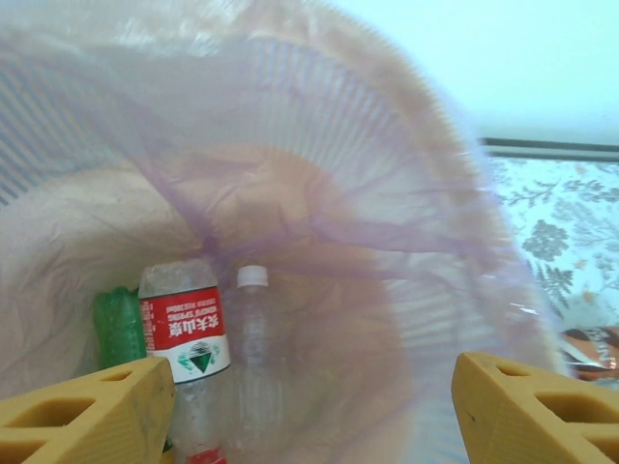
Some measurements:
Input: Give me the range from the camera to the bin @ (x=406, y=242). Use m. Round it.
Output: Maybe 0.19 metres.
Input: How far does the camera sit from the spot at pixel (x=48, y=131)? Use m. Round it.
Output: Looks like 0.17 metres.
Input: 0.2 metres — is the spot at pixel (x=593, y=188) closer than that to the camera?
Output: no
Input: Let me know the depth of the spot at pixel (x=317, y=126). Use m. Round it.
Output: Approximately 0.19 metres.
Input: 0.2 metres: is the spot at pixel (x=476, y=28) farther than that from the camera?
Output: yes
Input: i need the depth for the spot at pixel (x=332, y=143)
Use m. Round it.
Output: Roughly 0.19 metres from the viewpoint.
